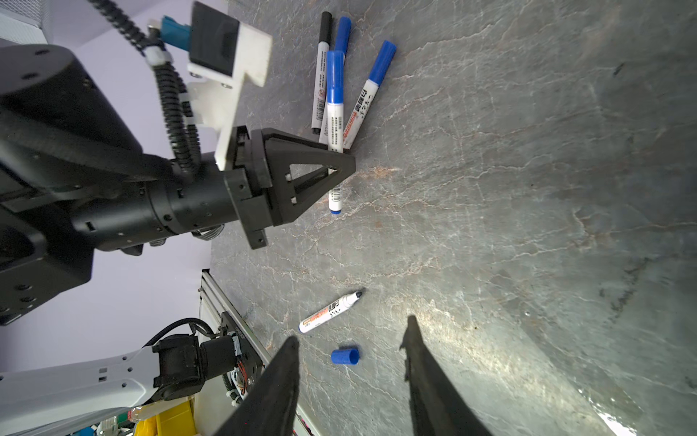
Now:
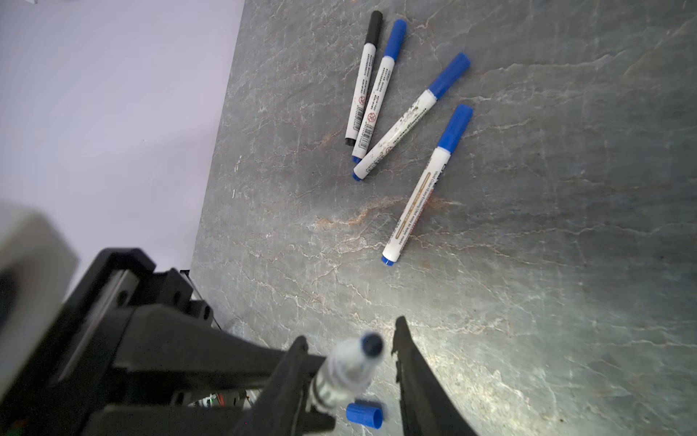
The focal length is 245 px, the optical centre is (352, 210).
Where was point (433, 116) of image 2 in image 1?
[375, 98]
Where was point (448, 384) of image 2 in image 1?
[400, 318]
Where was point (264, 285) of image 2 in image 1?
[266, 268]
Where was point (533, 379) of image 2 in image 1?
[456, 300]
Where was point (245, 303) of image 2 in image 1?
[254, 286]
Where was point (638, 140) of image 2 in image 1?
[513, 93]
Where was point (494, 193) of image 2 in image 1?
[421, 156]
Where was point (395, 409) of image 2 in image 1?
[367, 347]
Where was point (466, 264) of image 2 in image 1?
[406, 218]
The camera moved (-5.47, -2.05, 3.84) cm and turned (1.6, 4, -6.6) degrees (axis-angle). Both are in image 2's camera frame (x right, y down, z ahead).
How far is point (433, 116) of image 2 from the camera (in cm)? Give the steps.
Match in image 1: (375, 98)
Lens distortion: small, but non-square pixels can throw off triangulation
Estimated depth ≈ 21.8 cm
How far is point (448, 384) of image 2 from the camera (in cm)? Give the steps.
Match in image 1: (400, 318)
Lens distortion: small, but non-square pixels can throw off triangulation
Estimated depth ≈ 18.4 cm
